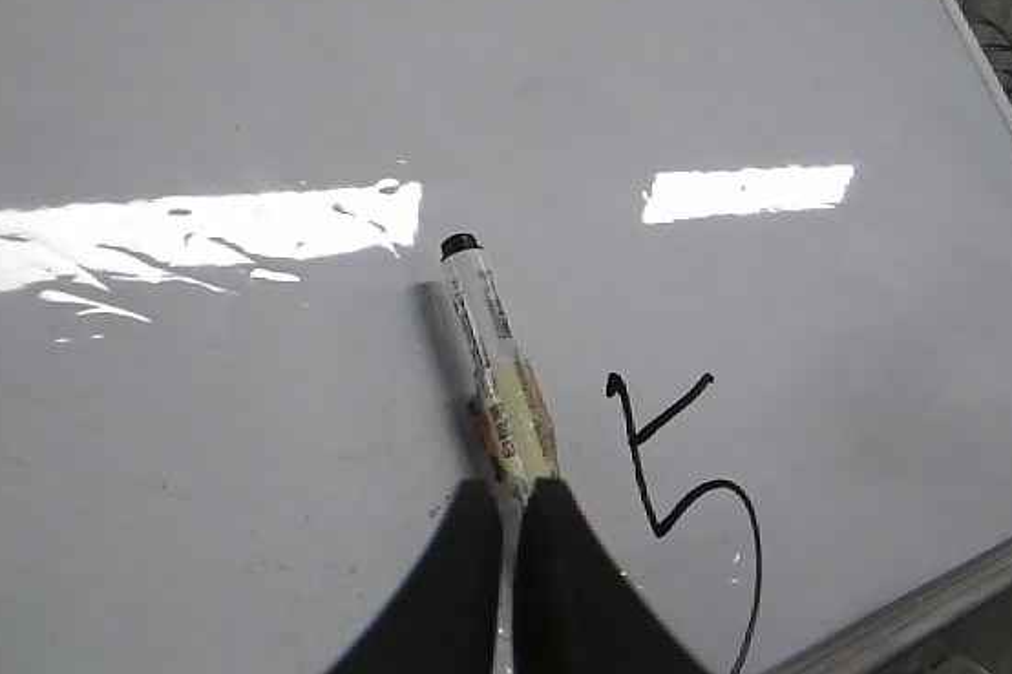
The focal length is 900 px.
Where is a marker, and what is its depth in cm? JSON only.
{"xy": [516, 411], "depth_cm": 30.7}
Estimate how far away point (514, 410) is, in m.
0.307
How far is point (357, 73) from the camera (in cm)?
33.8
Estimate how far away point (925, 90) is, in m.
0.571
